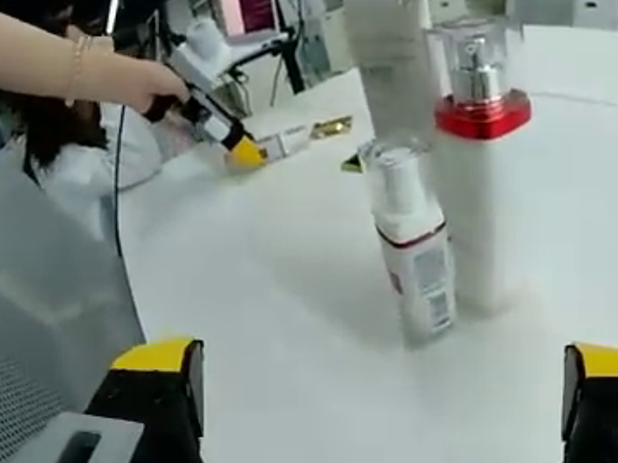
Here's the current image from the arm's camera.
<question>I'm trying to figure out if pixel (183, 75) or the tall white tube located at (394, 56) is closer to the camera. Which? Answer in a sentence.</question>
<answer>Measured from the camera, the closer of pixel (183, 75) and the tall white tube located at (394, 56) is the tall white tube located at (394, 56).</answer>
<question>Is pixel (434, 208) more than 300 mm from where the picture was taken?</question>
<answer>No.</answer>
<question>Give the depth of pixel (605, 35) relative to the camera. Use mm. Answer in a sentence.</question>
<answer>The estimated depth of pixel (605, 35) from the camera is 605 mm.</answer>
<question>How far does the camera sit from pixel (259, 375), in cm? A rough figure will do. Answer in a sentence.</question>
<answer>In camera coordinates, pixel (259, 375) has a depth of 22 cm.</answer>
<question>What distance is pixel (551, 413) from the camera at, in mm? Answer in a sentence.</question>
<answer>The distance between the lens and pixel (551, 413) is 136 mm.</answer>
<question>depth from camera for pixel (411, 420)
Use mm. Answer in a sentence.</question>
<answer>The distance from the camera to pixel (411, 420) is 168 mm.</answer>
